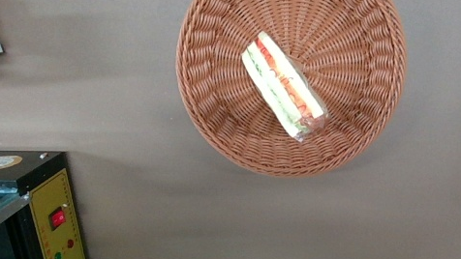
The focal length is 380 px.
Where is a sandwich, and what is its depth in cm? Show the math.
Position in the image: (286, 87)
Edges: (264, 99), (300, 73)
Size in the image = √((300 - 264)² + (99 - 73)²) = 44 px
Real size ≈ 5.2 cm
Distance = focal length · real size / size in the image = 380 · 5.2 / 44 = 44.9 cm
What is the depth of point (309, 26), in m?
0.497
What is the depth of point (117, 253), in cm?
64.5
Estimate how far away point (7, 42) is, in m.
0.520
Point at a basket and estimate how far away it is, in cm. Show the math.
Position in the image: (219, 126)
Edges: (176, 58), (406, 58)
Size in the image = 406 - 176 = 230 px
Real size ≈ 29.1 cm
Distance = focal length · real size / size in the image = 380 · 29.1 / 230 = 48.1 cm
